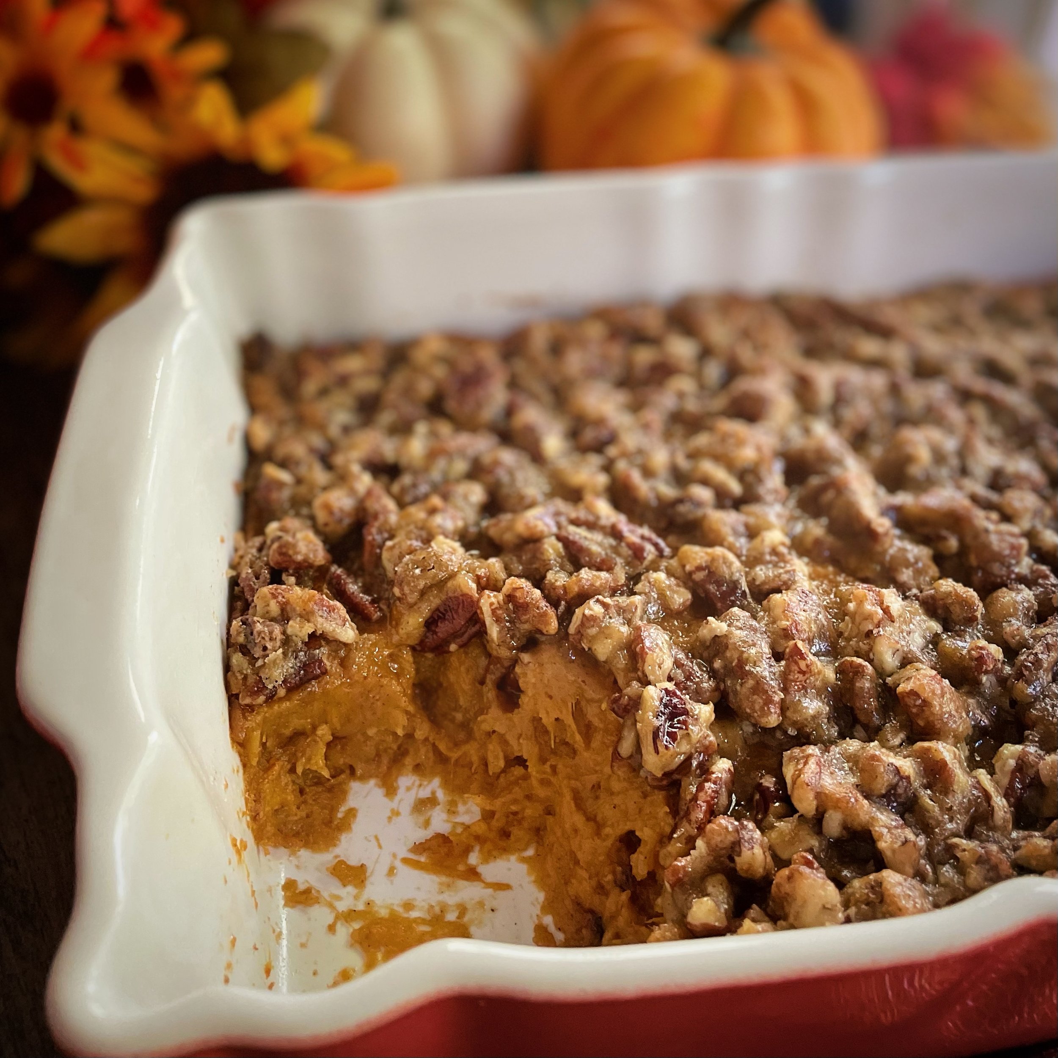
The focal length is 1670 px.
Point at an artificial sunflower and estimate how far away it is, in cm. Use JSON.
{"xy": [212, 170], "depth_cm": 52.3}
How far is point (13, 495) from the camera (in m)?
0.509
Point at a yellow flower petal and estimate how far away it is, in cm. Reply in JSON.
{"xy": [100, 168], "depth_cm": 50.9}
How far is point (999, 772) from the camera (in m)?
0.385
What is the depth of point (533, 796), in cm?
43.3
